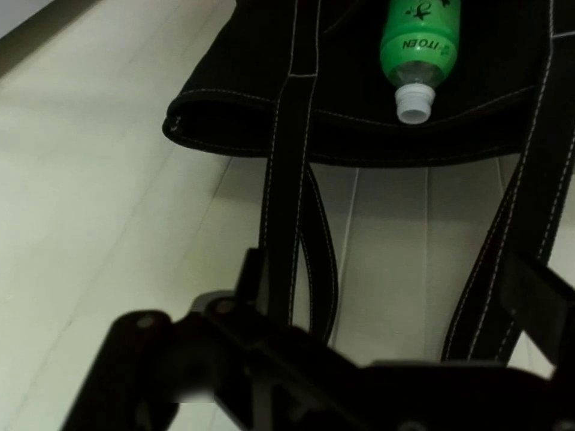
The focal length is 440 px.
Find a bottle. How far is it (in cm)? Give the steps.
Location: (421, 33)
Opposite edges: (380, 59), (454, 63)
Size in the image = sqrt((454 - 380)**2 + (63 - 59)**2) = 74 px
Physical size ~ 5.9 cm
Distance from the camera = focal length * physical size / size in the image = 440 * 5.9 / 74 = 35.1 cm
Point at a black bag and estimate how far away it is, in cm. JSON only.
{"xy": [559, 88], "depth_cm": 28.5}
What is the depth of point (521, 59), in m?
0.337
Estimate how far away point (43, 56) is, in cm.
75.2
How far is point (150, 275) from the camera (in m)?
0.448
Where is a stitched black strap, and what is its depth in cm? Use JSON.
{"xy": [554, 126], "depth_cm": 27.7}
